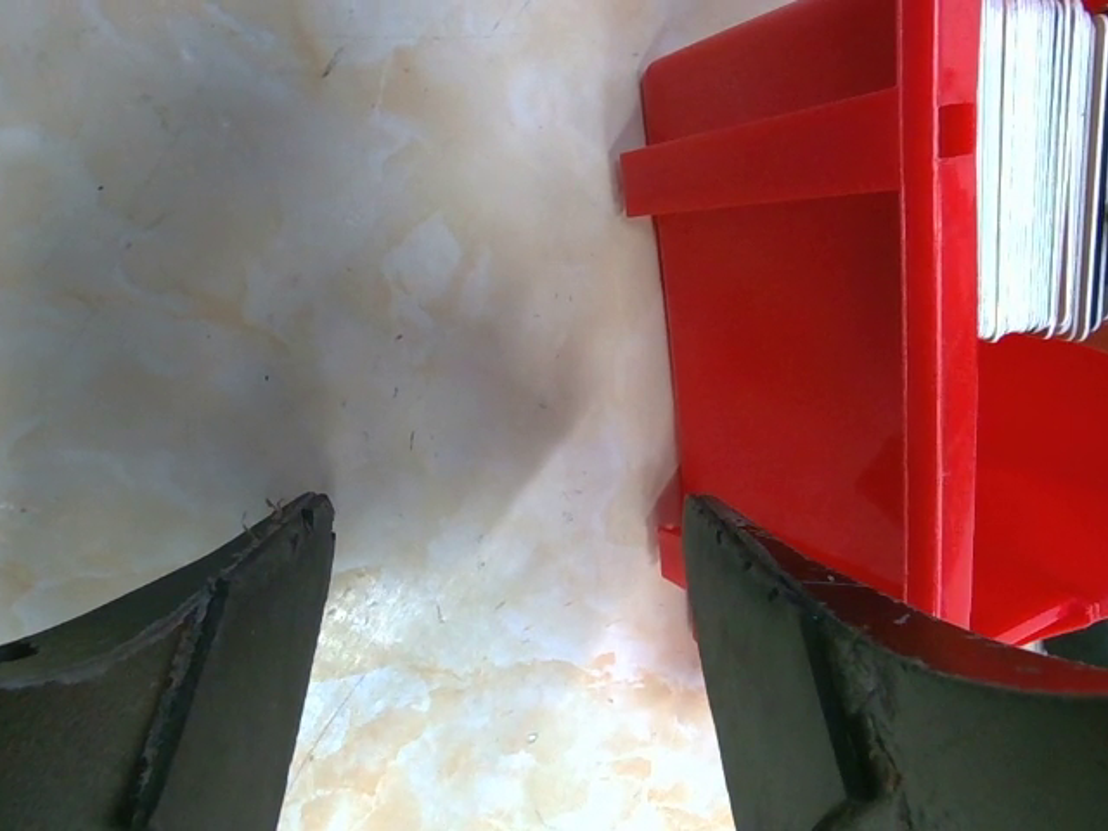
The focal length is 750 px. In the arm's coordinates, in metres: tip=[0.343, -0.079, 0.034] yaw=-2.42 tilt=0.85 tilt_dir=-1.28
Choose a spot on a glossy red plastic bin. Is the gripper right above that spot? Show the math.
Glossy red plastic bin: at (994, 475)
Where the gripper would land: (463, 491)
Gap right in the image: about 0.160 m
Gap up in the image: about -0.005 m, ignoring height (the point only appears above the landing spot because of the viewpoint)
Image right, in the arm's axes = (cos(yaw), sin(yaw)) = (cos(-2.42), sin(-2.42)) = (-0.751, -0.661)
Image up, in the arm's axes = (-sin(yaw), cos(yaw)) = (0.661, -0.751)
Move = gap right * image right + gap up * image up = 0.160 * (-0.751, -0.661) + (-0.005) * (0.661, -0.751) = (-0.123, -0.102) m
Target = tip + move = (0.343, -0.079) + (-0.123, -0.102) = (0.220, -0.181) m
Distance to move = sqrt((-0.123)^2 + (-0.102)^2) = 0.160 m
Lined up (within 0.02 m)? 0.160 >= 0.02, so no
